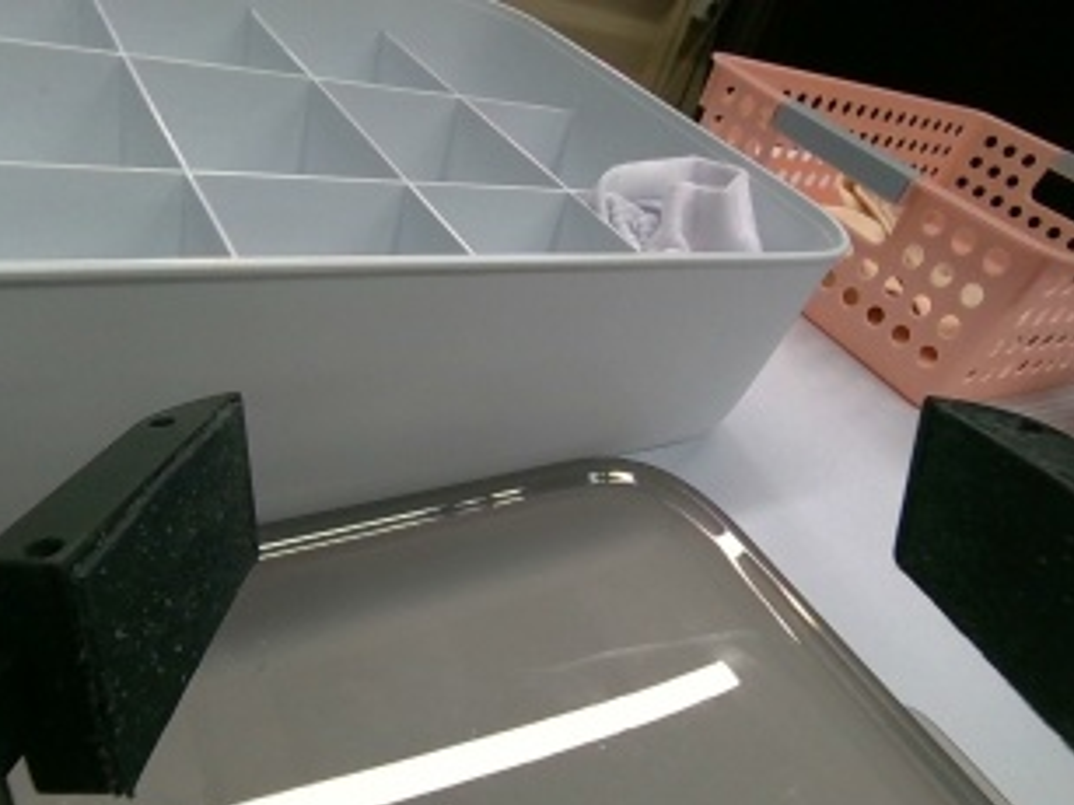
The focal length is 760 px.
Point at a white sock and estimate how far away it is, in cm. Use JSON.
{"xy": [676, 197], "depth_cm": 25.2}
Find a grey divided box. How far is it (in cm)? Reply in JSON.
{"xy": [288, 334], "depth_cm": 13.8}
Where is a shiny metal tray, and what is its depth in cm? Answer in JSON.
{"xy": [512, 684], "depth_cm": 16.6}
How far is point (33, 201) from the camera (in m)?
0.17
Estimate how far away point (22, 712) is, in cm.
6.3
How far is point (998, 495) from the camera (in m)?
0.08
